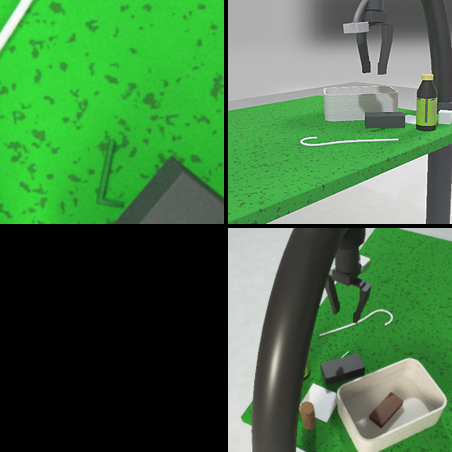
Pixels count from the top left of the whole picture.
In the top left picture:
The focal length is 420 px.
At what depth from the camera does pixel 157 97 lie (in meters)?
0.263

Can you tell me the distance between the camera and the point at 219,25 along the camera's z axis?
0.847 ft

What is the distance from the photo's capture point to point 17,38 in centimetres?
25.2

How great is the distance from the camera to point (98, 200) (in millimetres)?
267

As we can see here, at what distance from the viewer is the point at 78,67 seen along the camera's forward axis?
257mm
